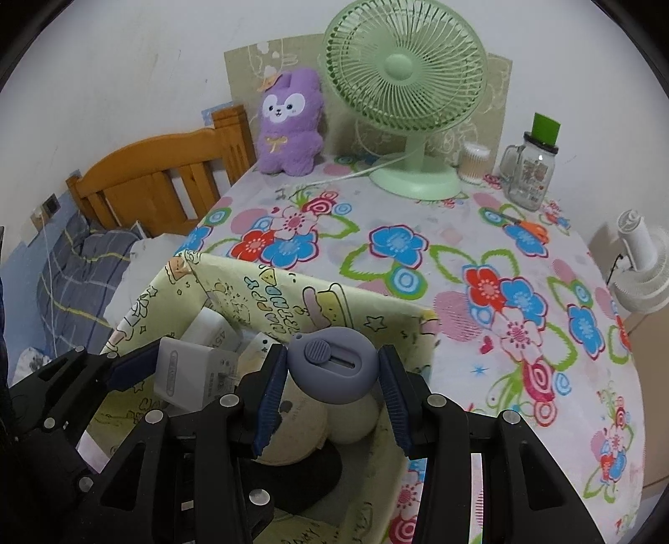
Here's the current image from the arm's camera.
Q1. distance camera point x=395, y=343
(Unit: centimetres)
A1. Depth: 15.8 cm.

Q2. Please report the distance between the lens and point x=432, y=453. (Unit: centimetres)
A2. Maybe 5.8 cm.

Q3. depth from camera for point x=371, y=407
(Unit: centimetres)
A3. Depth: 16.6 cm.

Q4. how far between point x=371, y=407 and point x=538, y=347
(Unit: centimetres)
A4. roughly 19.7 cm

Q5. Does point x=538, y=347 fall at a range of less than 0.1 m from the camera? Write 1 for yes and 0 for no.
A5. 0

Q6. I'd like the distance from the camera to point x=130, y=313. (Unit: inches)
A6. It's about 5.6 in away.

